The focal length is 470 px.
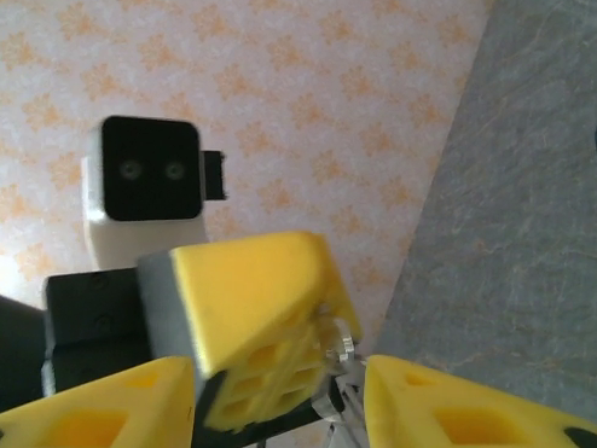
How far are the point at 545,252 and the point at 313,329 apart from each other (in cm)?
41.4

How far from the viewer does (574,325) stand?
0.404 metres

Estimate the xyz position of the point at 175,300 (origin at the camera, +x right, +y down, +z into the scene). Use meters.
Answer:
(-0.032, 0.020, 0.123)

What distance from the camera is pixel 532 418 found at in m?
0.070

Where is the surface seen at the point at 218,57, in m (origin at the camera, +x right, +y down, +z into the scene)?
(-0.123, -0.255, 0.704)

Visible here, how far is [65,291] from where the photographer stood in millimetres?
151

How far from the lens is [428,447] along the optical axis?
6.3 cm

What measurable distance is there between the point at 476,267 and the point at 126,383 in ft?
1.751

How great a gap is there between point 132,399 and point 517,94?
24.45 inches

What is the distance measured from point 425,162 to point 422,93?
0.113 meters

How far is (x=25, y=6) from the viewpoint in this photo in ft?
2.111

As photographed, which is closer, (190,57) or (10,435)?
(10,435)

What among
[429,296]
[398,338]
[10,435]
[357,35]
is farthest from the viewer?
[357,35]

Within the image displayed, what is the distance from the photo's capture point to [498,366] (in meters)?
0.474

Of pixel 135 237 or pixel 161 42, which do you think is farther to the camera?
pixel 161 42

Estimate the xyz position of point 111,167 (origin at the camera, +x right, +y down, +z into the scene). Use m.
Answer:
(-0.070, -0.021, 0.172)

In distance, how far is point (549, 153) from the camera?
0.499m

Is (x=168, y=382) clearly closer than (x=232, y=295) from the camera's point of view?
Yes

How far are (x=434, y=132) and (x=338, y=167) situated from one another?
0.564 ft

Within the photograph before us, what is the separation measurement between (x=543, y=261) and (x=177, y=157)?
0.397 m

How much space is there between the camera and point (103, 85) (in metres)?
0.674

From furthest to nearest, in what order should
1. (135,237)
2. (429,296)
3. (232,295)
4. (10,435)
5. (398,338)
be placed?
(398,338) → (429,296) → (135,237) → (232,295) → (10,435)

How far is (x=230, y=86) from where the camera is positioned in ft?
2.334
